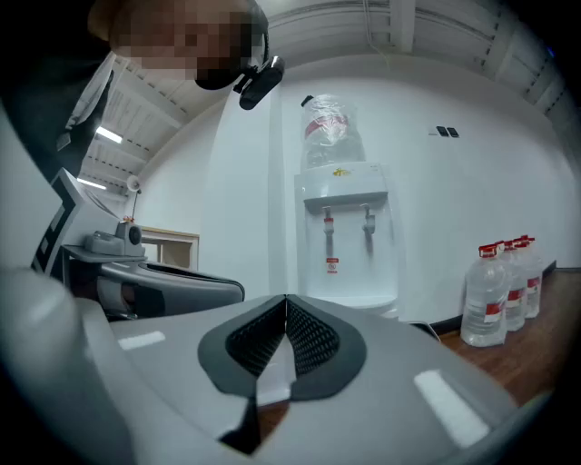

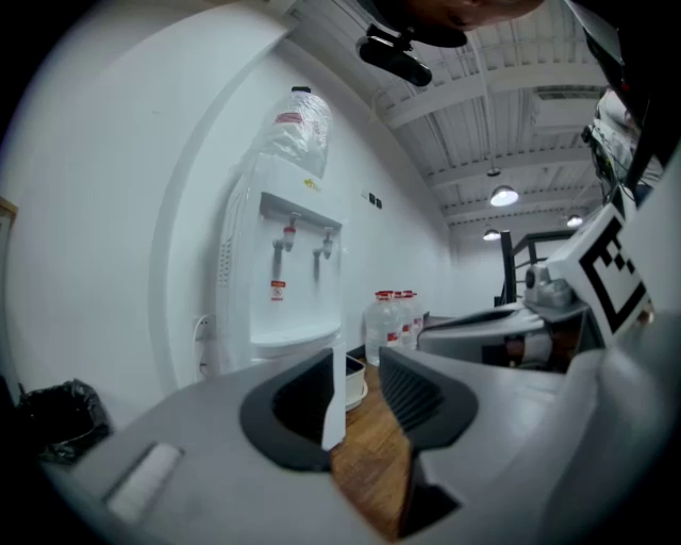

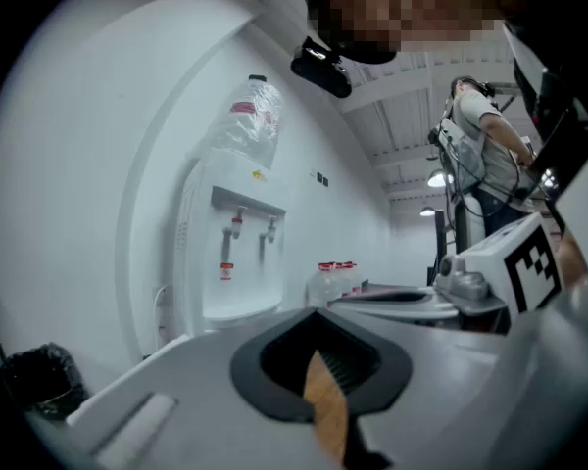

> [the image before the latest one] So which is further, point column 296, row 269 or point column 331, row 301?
From the camera's viewpoint, the farther of point column 296, row 269 and point column 331, row 301 is point column 331, row 301.
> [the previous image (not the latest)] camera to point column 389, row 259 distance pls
Measured from the camera, point column 389, row 259 is 151.7 cm away.
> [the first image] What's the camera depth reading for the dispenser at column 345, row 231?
The z-distance from the camera to the dispenser at column 345, row 231 is 37.8 cm.
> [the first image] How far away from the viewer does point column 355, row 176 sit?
Along the camera's viewing axis, point column 355, row 176 is 35.8 cm out.
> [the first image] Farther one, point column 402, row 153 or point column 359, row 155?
Between point column 359, row 155 and point column 402, row 153, the one that lies farther from the camera is point column 402, row 153.
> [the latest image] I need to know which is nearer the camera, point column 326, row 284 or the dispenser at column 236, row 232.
Weighing point column 326, row 284 against the dispenser at column 236, row 232 for camera distance, the nearer is the dispenser at column 236, row 232.
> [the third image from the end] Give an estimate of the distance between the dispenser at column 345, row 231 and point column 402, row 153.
Straight-line distance, the dispenser at column 345, row 231 to point column 402, row 153: 79.3 cm.
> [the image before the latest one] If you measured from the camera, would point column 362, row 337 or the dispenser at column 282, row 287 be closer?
Comparing point column 362, row 337 with the dispenser at column 282, row 287, the nearer to the camera is the dispenser at column 282, row 287.
